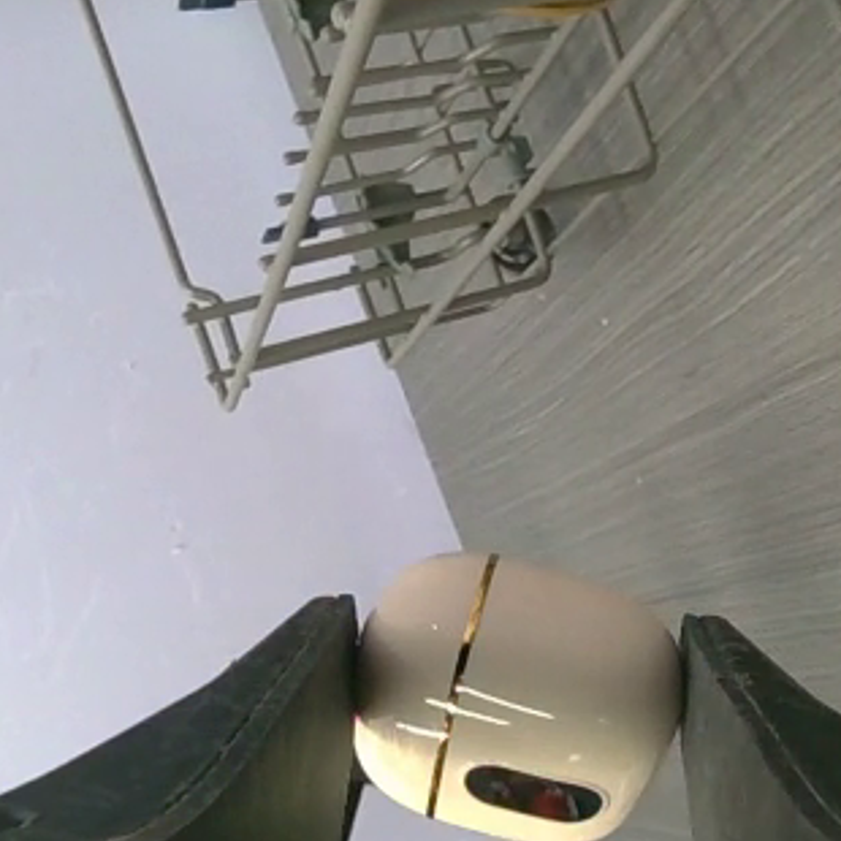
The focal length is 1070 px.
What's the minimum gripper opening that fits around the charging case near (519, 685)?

about 4.2 cm

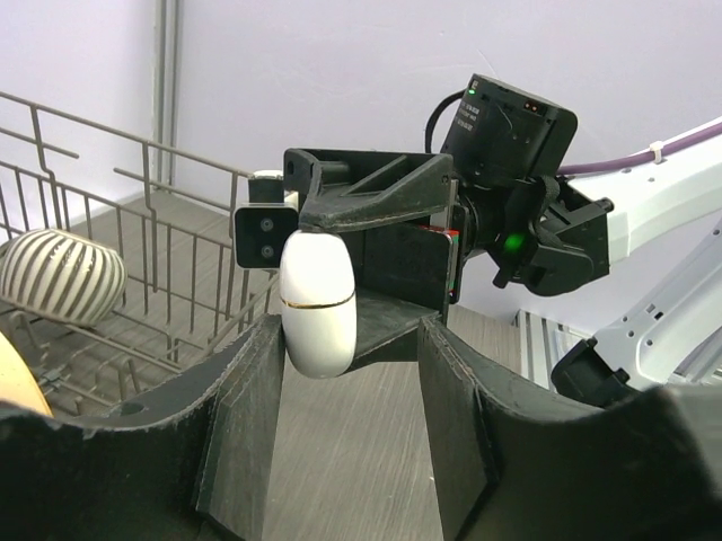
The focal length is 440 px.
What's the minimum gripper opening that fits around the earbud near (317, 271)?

about 2.1 cm

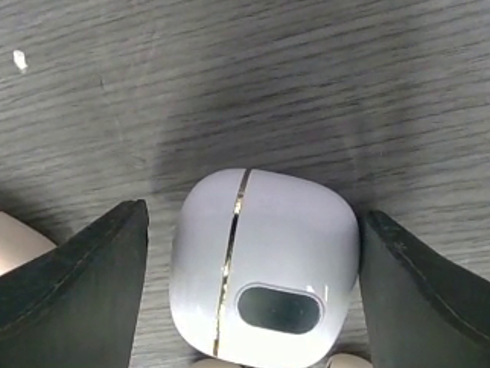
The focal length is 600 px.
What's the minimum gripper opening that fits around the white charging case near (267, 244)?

about 4.3 cm

